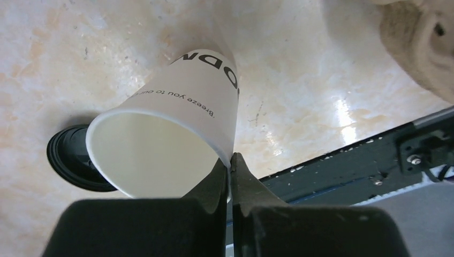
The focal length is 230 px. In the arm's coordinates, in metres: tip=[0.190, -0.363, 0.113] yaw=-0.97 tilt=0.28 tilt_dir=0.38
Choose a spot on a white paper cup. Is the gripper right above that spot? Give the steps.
White paper cup: at (159, 138)
Where the gripper would land: (224, 92)
Gap right in the picture ≈ -0.050 m
Gap up in the picture ≈ 0.000 m
Picture right, in the arm's axes = (cos(yaw), sin(yaw)) = (cos(-0.97), sin(-0.97)) = (0.565, -0.825)
Picture up, in the arm's axes = (-sin(yaw), cos(yaw)) = (0.825, 0.565)
Move = gap right × picture right + gap up × picture up = -0.050 × (0.565, -0.825) + 0.000 × (0.825, 0.565) = (-0.028, 0.041) m
New position = tip + move = (0.190, -0.363) + (-0.028, 0.041) = (0.162, -0.322) m
Distance to move = √((-0.028)² + 0.041²) = 0.050 m
Lined up (within 0.02 m)? 0.050 ≥ 0.02, so no
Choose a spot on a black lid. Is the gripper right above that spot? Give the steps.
Black lid: at (68, 157)
Where the gripper would land: (224, 92)
Gap right in the picture ≈ -0.174 m
Gap up in the picture ≈ -0.070 m
Picture right, in the arm's axes = (cos(yaw), sin(yaw)) = (cos(-0.97), sin(-0.97)) = (0.565, -0.825)
Picture up, in the arm's axes = (-sin(yaw), cos(yaw)) = (0.825, 0.565)
Move = gap right × picture right + gap up × picture up = -0.174 × (0.565, -0.825) + (-0.070) × (0.825, 0.565) = (-0.156, 0.104) m
New position = tip + move = (0.190, -0.363) + (-0.156, 0.104) = (0.034, -0.259) m
Distance to move = √((-0.156)² + 0.104²) = 0.187 m
Lined up (within 0.02 m)? 0.187 ≥ 0.02, so no
